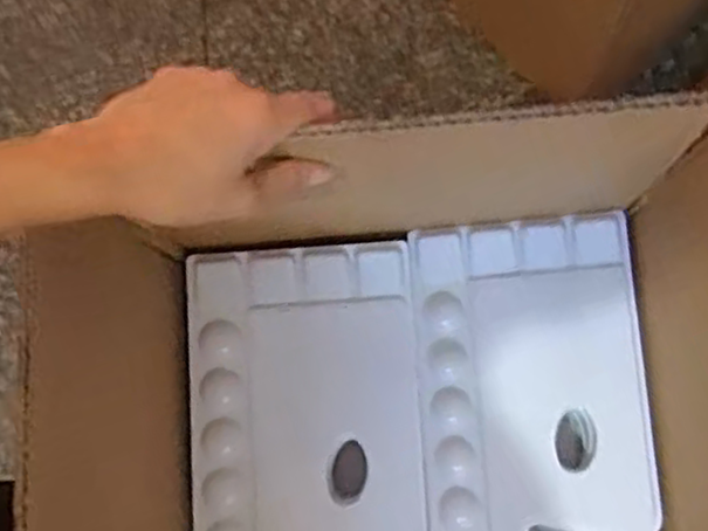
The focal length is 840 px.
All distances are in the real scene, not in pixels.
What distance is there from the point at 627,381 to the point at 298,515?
0.25 meters

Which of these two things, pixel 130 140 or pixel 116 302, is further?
pixel 116 302

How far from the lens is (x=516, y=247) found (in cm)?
60.4

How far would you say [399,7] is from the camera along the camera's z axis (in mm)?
1339

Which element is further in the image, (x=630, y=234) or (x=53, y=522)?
(x=53, y=522)

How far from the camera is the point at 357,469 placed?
60.8 centimetres

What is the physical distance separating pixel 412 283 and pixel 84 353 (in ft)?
0.80

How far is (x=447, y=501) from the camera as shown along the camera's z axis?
59.1 cm

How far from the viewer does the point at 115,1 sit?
1435 mm

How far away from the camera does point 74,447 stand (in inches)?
25.35

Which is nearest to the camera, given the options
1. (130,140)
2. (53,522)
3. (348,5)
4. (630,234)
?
(130,140)

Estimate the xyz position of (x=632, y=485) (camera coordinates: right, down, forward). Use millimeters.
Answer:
(190, 151, 562)

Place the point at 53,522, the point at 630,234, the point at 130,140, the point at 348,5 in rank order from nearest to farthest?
1. the point at 130,140
2. the point at 630,234
3. the point at 53,522
4. the point at 348,5

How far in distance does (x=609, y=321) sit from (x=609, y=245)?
5.4cm

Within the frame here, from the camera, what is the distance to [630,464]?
0.56 metres

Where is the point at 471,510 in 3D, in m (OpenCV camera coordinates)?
(0.082, 0.171, 0.586)

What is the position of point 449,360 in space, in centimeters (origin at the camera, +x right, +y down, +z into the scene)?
(7.0, 6.9, 60.7)

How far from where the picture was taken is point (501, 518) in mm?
579

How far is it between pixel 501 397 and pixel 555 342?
5.5 centimetres

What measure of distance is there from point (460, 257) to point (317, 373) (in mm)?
133

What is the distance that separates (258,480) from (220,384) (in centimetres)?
7.3

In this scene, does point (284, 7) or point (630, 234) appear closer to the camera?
point (630, 234)

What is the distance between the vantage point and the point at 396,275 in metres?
0.61
